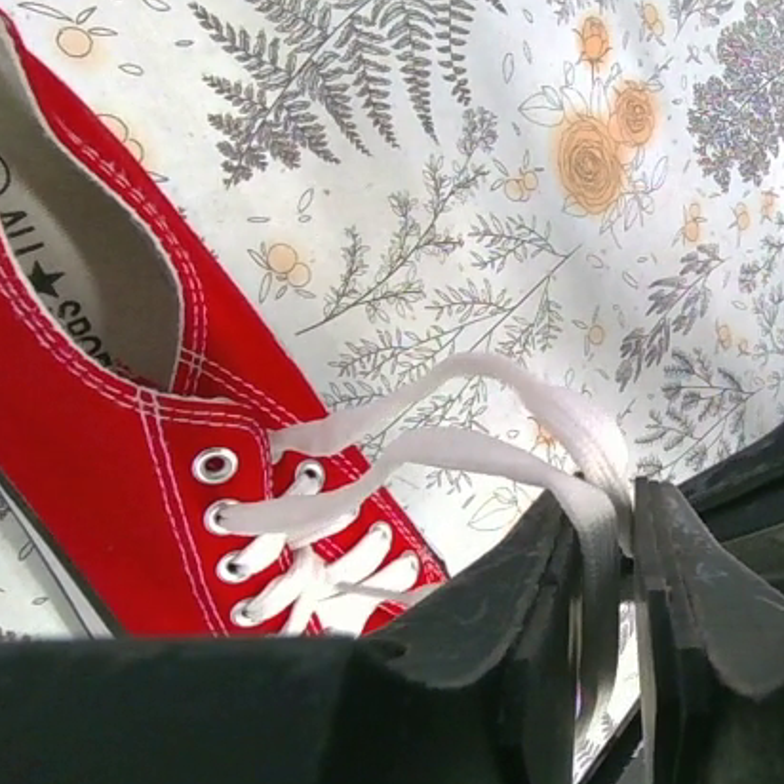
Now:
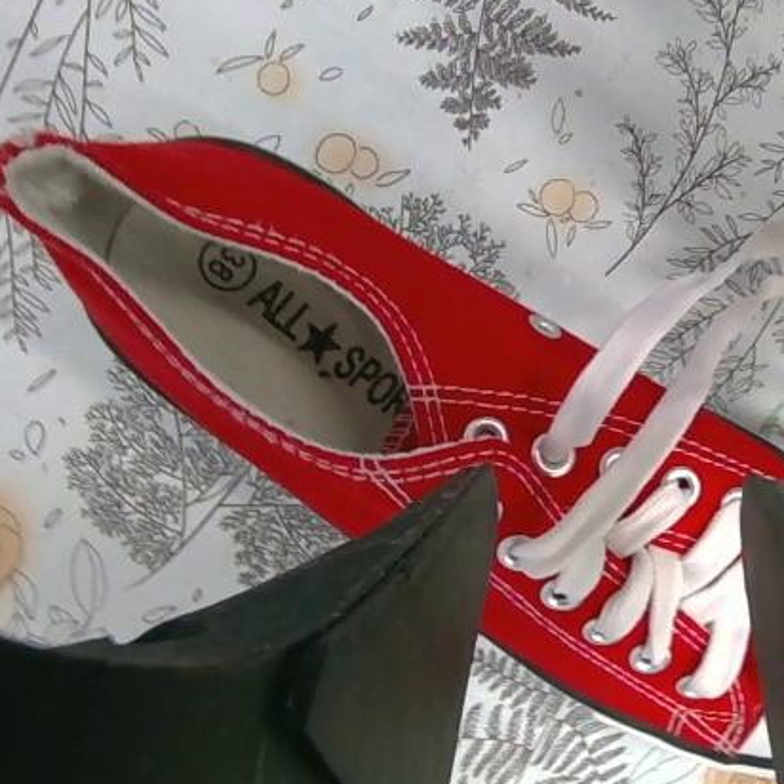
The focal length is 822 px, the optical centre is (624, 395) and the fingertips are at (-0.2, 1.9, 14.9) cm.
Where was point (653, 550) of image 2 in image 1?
[312, 552]
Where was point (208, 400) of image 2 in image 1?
out of view
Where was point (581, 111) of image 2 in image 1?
[323, 205]
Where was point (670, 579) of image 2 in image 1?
[316, 581]
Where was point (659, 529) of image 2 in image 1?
[322, 535]
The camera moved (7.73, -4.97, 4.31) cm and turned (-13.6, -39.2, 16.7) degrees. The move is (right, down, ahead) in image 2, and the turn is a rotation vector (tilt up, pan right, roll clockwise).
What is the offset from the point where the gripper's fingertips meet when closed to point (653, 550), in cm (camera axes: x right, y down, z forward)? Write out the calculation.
Match in image 1: (312, 552)
Lens distortion: small
Corrected for the turn = (312, 552) rotated by (13.6, 39.2, -16.7) degrees = (921, 347)
Parallax in x = 921 − 653 = 268 px
Pixels from centre = 921 − 624 = 297 px
Depth = (focal length × move right − pixels from centre × move ahead) / parallax = (822 × 7.73 − 297 × 4.31) / 268 = (6354.06 − 1280.07) / 268 = 5073.99 / 268 = 18.9 cm
Right of the camera = (x − centre x) × depth / focal length = (653 − 624) × 18.9 / 822 = 0.7 cm
Down from the camera = (y − centre y) × depth / focal length = (550 − 395) × 18.9 / 822 = 3.6 cm
Offset = (right, down, depth) − fingertips = (0.7, 3.6, 18.9) − (-0.2, 1.9, 14.9) = (0.9, 1.7, 4.0) cm
Between the fingers? no
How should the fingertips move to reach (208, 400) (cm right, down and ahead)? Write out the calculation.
Match in image 1: out of view, so can't triangulate
Depth by eye ≈ 16.3 cm
Right of the camera = (x − centre x) × depth / focal length = (208 − 624) × 16.3 / 822 = -8.2 cm
Down from the camera = (y − centre y) × depth / focal length = (400 − 395) × 16.3 / 822 = 0.1 cm
Offset = (right, down, depth) − fingertips = (-8.2, 0.1, 16.3) − (-0.2, 1.9, 14.9) = (-8.0, -1.8, 1.4) cm
Between the fingers? no
